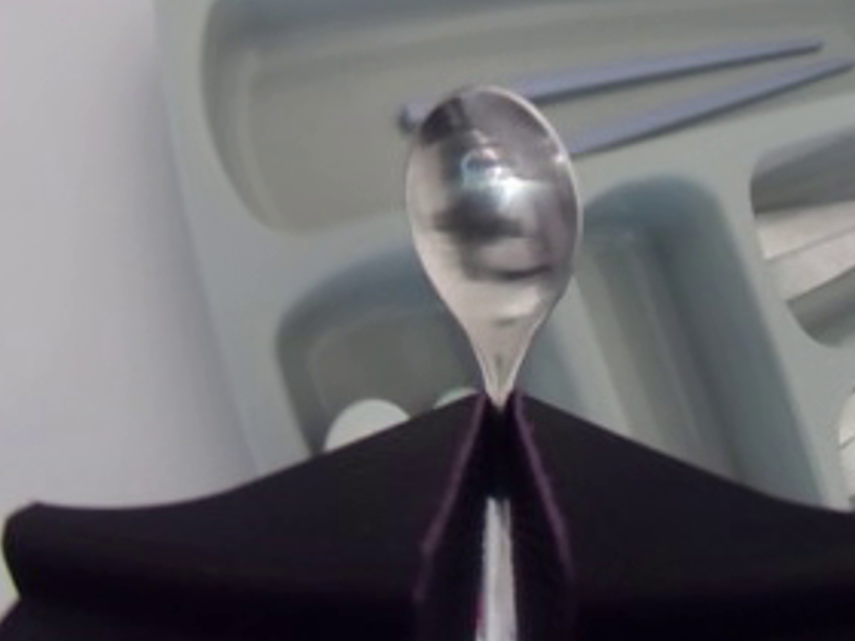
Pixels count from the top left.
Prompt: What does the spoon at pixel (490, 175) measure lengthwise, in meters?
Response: About 0.038m.

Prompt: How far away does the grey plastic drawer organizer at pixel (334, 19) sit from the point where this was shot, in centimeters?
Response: About 18.9cm.

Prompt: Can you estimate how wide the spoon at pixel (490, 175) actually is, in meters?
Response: About 0.023m.

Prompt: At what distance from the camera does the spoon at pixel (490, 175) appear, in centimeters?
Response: About 9.7cm.

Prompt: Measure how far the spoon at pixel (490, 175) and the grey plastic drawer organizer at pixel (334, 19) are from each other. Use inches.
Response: About 4.6in.

